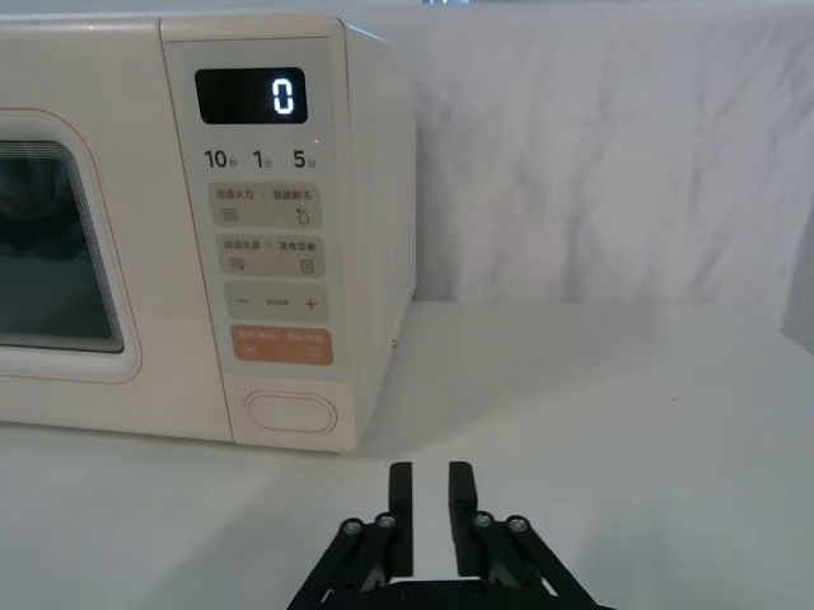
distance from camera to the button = 312 mm.
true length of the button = 57 mm.
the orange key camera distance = 291 mm.
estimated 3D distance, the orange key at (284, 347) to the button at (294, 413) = 48 mm.
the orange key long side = 58 mm.
